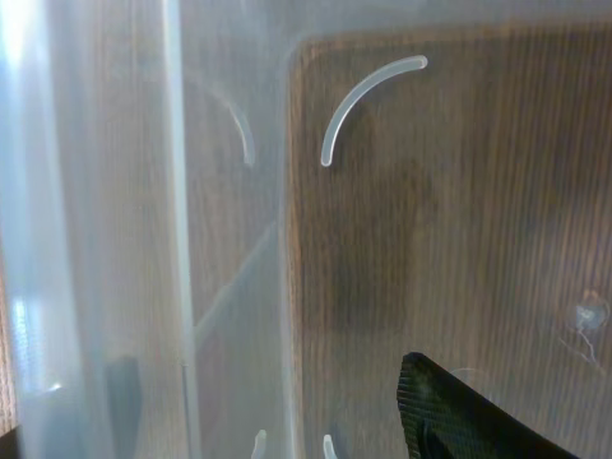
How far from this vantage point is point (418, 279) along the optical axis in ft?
0.424

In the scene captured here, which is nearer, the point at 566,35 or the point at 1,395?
the point at 566,35

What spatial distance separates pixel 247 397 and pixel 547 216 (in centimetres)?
10.9

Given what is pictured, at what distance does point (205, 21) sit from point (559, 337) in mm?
141

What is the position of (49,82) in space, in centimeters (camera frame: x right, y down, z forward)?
(-7.8, -4.5, 11.9)

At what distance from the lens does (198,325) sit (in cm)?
13.3

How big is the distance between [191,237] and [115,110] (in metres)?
0.045

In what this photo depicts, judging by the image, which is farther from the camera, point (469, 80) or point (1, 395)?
point (1, 395)

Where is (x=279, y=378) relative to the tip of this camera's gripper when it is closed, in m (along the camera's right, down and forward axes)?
(0.000, 0.015, 0.042)

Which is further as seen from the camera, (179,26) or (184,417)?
(184,417)

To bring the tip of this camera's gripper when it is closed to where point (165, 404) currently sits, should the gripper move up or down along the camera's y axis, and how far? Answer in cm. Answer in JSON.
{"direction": "down", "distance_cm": 2.7}

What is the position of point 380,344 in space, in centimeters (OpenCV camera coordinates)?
(2.3, 3.7, 13.4)

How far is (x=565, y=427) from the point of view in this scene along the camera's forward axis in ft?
0.454

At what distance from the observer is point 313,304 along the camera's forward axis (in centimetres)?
13.1

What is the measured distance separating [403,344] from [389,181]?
5.2 cm

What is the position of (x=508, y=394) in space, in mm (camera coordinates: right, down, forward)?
(64, 53, 136)

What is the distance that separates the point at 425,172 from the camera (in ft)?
0.403

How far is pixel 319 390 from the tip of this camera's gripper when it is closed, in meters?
0.049

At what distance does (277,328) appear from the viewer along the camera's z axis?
5.24 inches

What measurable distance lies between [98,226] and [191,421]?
0.074 metres

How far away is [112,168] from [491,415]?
116mm

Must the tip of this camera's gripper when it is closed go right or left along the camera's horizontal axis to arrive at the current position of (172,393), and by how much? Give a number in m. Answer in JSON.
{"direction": "left", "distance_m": 0.037}

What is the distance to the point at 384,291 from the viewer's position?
0.130m

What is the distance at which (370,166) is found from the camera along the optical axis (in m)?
0.123

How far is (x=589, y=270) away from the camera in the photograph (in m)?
0.128
